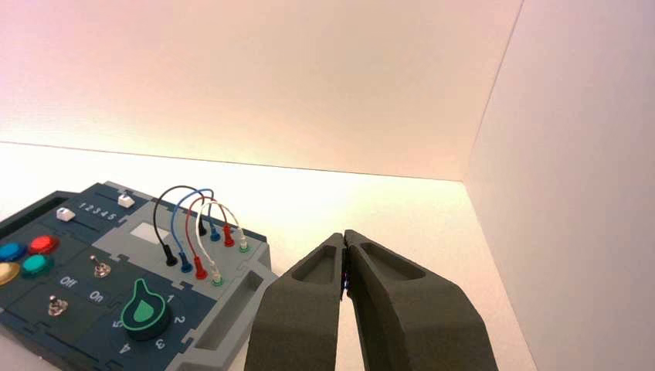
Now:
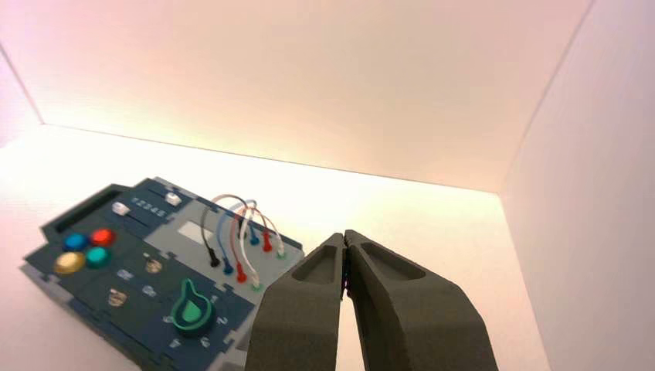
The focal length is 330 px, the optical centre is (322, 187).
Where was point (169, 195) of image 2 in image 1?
[121, 198]
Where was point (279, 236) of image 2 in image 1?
[241, 229]
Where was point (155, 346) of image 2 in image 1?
[101, 353]
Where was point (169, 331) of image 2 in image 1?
[120, 336]
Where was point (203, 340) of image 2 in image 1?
[158, 342]
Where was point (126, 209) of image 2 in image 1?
[71, 214]
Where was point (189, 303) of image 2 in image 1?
[141, 303]
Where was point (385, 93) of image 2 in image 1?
[345, 87]
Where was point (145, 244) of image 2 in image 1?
[93, 249]
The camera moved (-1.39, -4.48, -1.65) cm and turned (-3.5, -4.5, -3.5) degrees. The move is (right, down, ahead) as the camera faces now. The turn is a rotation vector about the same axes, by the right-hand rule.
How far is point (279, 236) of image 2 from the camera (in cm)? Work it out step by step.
Match in image 1: (241, 229)
Lens distortion: small
Corrected for the turn = (241, 229) rotated by (3.5, 4.5, 3.5) degrees = (267, 204)
Disparity in y = 204 - 236 = -32 px
Pixels from centre = 204 - 187 = 17 px
Depth = (focal length * move down - pixels from centre * move ahead) / disparity = (330 * (-4.48) - 17 * (-1.65)) / (-32) = (-1478.4 - (-28.05)) / (-32) = -1450.35 / (-32) = 45.3 cm
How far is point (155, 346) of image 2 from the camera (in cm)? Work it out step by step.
Match in image 1: (101, 353)
Lens distortion: small
Corrected for the turn = (101, 353) rotated by (3.5, 4.5, 3.5) degrees = (134, 309)
Disparity in y = 309 - 346 = -37 px
Pixels from centre = 309 - 187 = 122 px
Depth = (focal length * move down - pixels from centre * move ahead) / disparity = (330 * (-4.48) - 122 * (-1.65)) / (-37) = (-1478.4 - (-201.3)) / (-37) = -1277.1 / (-37) = 34.5 cm
